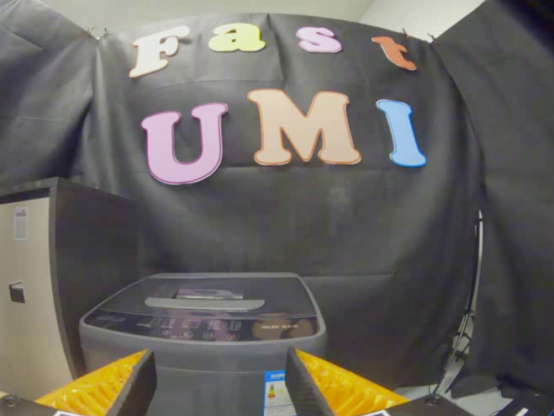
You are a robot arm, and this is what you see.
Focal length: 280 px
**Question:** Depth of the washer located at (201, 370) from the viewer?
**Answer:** 282 mm

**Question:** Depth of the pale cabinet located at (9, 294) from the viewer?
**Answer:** 285 mm

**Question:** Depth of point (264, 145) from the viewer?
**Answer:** 800 mm

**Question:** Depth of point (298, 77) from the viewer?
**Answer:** 859 mm

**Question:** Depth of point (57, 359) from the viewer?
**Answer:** 279 mm

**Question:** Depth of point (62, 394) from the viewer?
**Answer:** 59 mm

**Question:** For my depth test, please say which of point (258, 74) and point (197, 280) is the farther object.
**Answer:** Point (258, 74)

